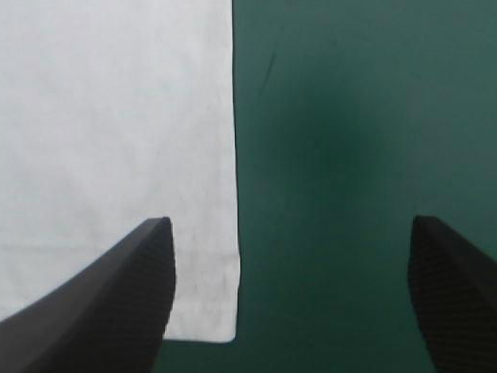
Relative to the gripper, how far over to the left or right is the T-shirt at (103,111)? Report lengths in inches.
Left: 4.2 inches.
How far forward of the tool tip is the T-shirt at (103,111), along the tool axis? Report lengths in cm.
15.8 centimetres.
